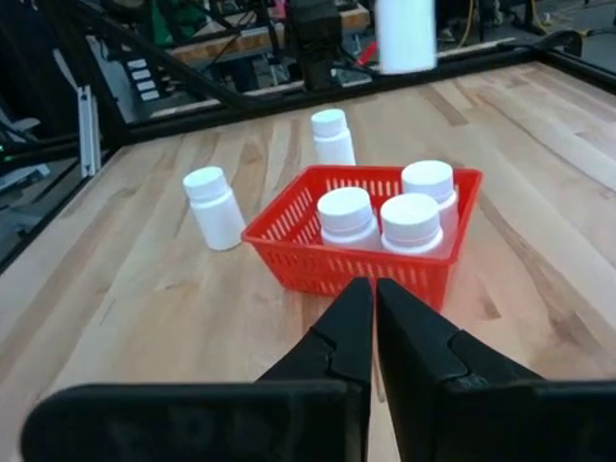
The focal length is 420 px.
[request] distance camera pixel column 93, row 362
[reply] About 31.7 cm from the camera.
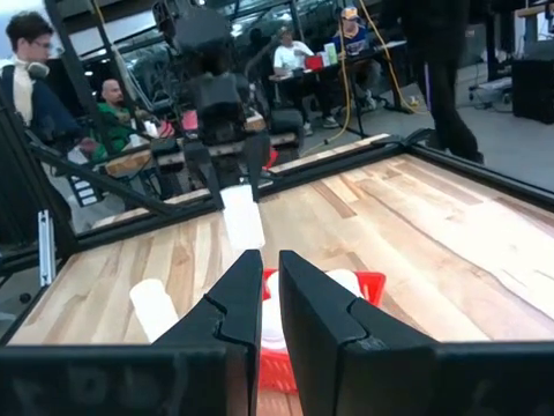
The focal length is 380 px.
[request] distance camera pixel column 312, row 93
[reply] About 479.1 cm from the camera.
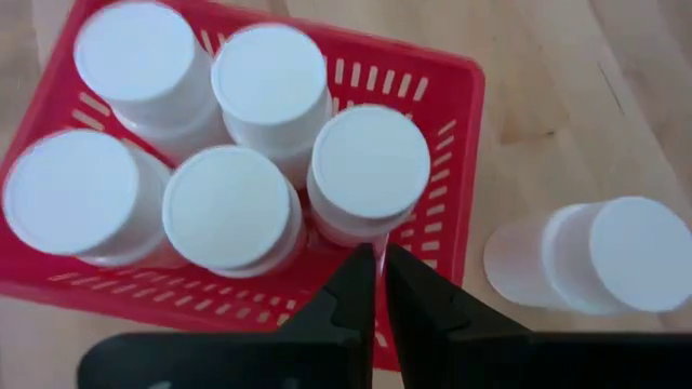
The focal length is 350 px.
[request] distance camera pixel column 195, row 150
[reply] About 12.9 cm from the camera.
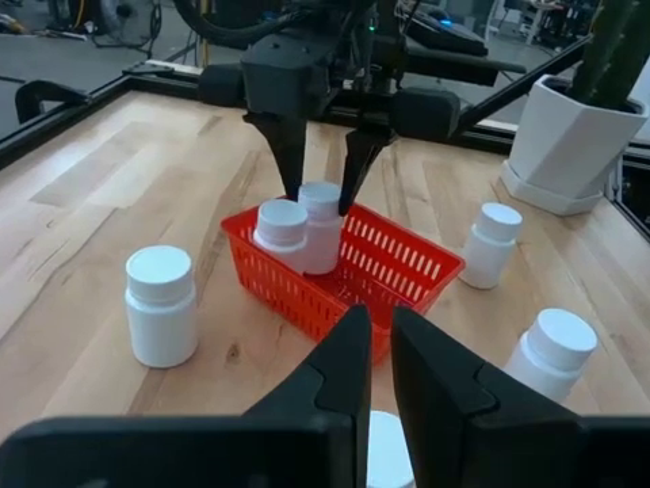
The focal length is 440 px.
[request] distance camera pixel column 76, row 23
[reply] About 377.4 cm from the camera.
